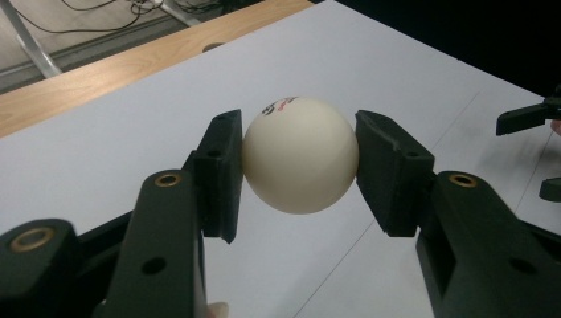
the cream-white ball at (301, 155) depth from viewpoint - 96 millimeters
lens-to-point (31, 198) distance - 237 millimeters
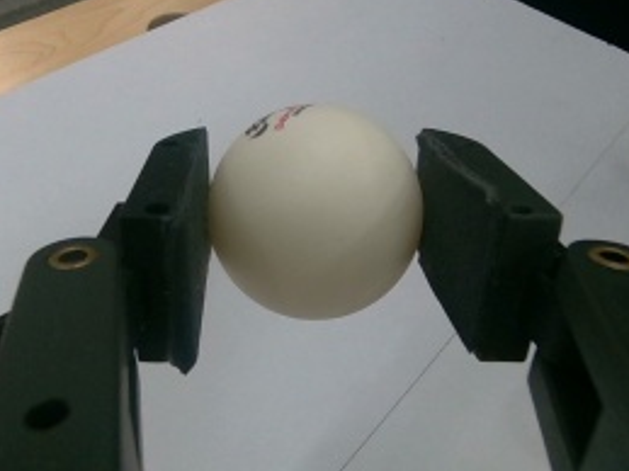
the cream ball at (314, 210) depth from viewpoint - 97 millimeters
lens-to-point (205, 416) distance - 221 millimeters
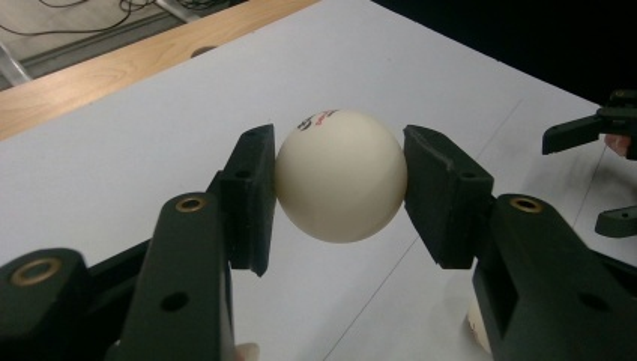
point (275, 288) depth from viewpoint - 214 millimeters
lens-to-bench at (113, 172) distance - 257 millimeters
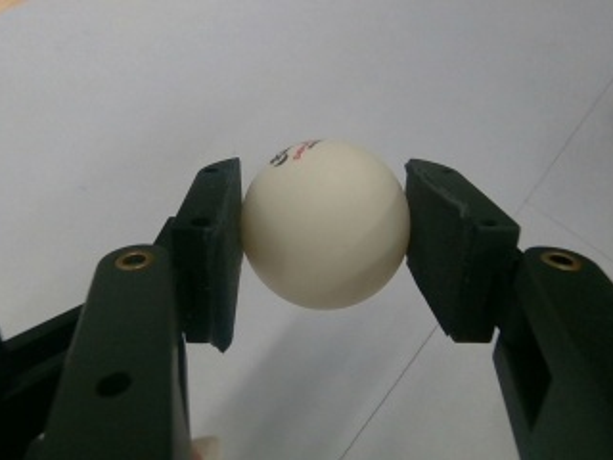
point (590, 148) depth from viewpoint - 243 millimeters
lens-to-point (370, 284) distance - 104 millimeters
